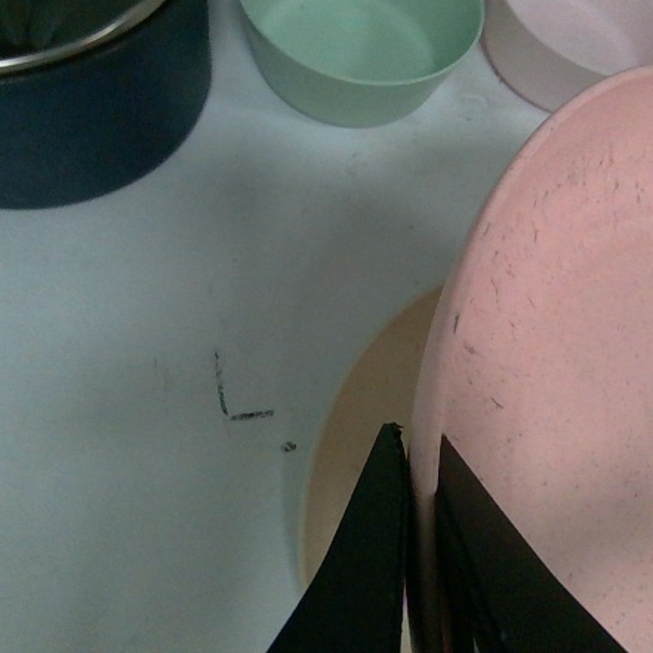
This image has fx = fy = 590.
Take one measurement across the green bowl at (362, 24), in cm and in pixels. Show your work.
Actual size ≈ 10.9 cm
Edges: (246, 34), (479, 34)
Size in the image = 479 - 246 = 233 px
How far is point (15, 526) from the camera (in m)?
0.204
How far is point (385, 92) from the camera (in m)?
0.263
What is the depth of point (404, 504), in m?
0.080
